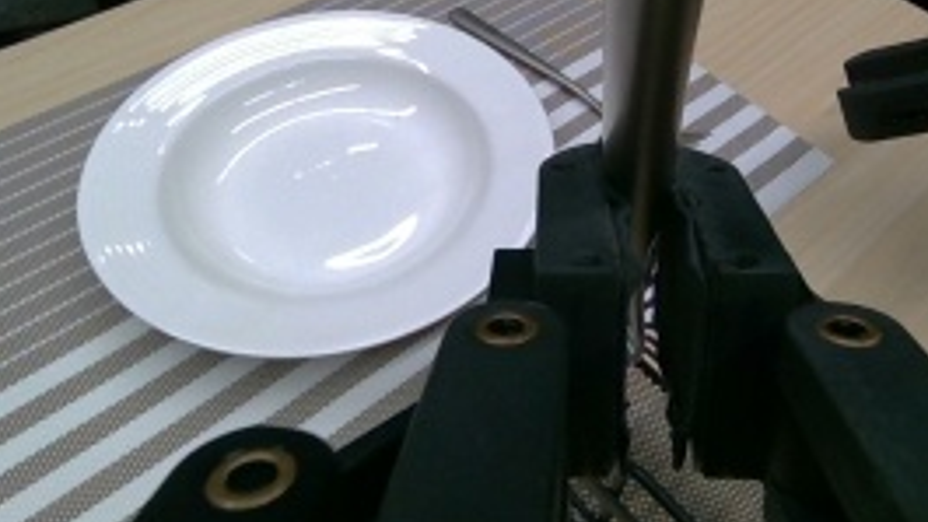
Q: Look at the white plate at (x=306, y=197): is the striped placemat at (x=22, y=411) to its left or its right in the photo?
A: left
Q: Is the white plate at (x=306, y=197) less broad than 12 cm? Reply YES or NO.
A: NO
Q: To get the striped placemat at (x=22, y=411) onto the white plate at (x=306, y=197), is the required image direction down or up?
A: up
